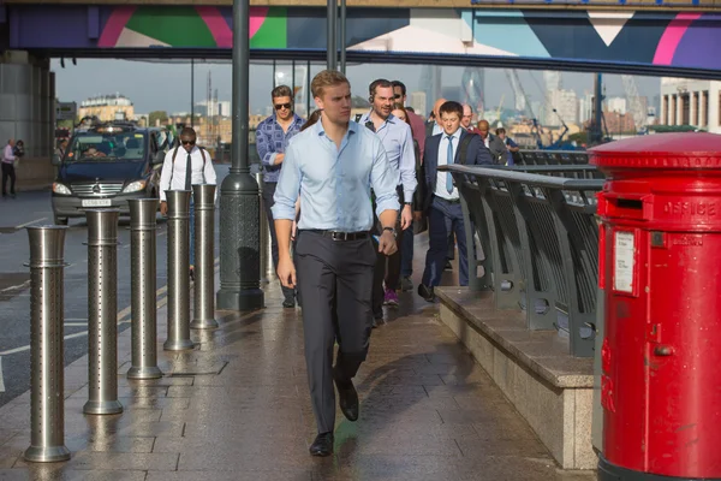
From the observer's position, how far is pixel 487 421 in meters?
7.53

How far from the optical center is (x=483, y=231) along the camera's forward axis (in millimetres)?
11039

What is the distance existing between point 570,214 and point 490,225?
2.98 metres

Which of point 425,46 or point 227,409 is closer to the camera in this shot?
point 227,409

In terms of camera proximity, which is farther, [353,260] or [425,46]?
[425,46]

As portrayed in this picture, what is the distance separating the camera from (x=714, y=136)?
546 centimetres

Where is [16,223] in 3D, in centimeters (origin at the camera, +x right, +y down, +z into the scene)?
(-677, -34, 2870)

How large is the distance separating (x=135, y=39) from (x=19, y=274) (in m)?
28.4

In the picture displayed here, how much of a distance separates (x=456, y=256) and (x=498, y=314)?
9.11 meters

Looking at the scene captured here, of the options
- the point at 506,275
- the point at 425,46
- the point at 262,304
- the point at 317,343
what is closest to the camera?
the point at 317,343

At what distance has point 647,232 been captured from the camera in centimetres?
532

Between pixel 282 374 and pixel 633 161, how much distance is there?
4.12 metres

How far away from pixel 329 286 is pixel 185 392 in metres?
1.72

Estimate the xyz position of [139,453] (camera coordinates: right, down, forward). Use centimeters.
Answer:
(-101, 97, 666)

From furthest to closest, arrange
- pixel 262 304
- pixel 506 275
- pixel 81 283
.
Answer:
pixel 81 283, pixel 262 304, pixel 506 275

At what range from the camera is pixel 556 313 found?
8.34m

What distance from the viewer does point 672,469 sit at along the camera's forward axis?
17.6ft

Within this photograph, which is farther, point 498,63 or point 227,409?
point 498,63

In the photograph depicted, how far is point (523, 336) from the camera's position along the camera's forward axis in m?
8.06

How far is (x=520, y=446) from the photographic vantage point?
22.7 feet

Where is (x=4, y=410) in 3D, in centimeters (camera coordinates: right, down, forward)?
(-191, 91, 784)

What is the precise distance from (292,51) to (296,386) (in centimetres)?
3757

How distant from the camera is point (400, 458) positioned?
21.9ft
